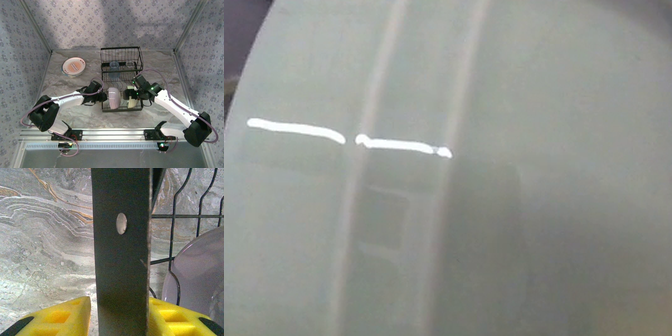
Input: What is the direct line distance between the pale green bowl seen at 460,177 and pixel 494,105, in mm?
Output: 11 mm.
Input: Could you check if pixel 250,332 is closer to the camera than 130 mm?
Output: Yep.
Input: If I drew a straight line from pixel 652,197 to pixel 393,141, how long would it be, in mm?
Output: 36 mm.
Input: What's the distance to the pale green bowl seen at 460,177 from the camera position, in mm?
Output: 61 mm.
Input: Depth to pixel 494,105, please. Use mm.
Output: 63 mm.
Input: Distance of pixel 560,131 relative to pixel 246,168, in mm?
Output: 41 mm.
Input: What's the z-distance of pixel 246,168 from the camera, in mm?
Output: 65 mm.
